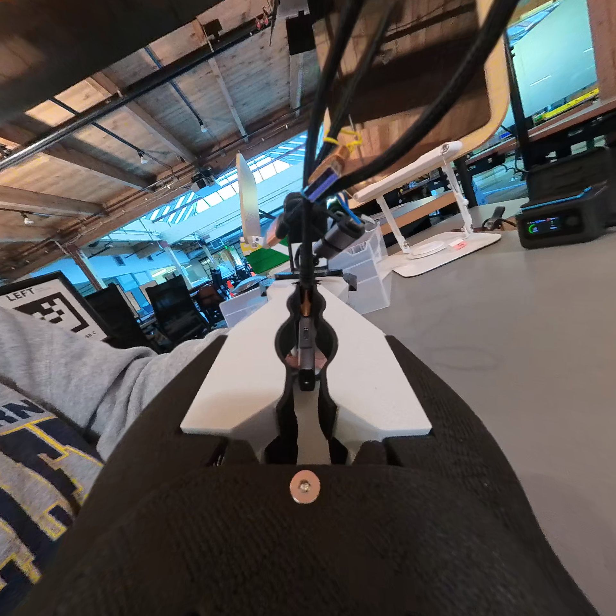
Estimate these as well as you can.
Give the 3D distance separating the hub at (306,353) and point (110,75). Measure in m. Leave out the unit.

4.407

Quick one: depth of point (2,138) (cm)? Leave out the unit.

285.7

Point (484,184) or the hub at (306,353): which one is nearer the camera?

hub at (306,353)

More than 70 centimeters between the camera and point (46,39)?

Yes

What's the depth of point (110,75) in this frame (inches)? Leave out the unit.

113.8

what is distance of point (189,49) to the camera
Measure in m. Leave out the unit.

3.036

